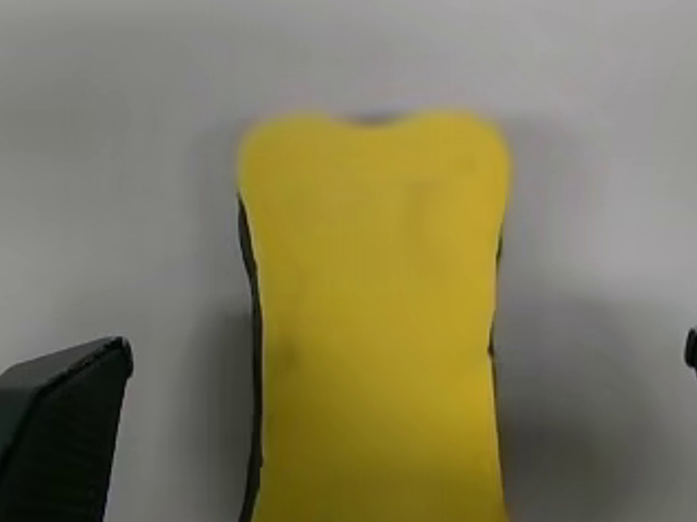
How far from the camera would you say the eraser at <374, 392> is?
4.1 inches.
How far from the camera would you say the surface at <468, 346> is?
4.2 inches.
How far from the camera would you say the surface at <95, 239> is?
5.2 inches.
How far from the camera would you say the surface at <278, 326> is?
4.2 inches.
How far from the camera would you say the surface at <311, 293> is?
4.3 inches.
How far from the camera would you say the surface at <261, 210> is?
4.4 inches.
